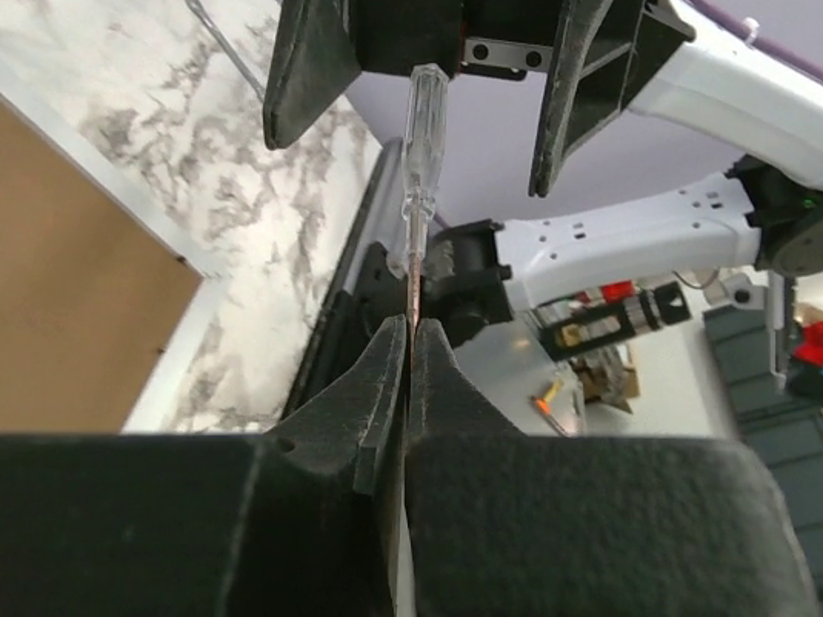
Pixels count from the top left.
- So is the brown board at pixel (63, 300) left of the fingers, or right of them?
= left
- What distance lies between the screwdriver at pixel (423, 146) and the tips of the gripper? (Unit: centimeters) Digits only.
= 6.5
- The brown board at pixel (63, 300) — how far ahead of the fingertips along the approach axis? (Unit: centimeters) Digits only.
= 9.3
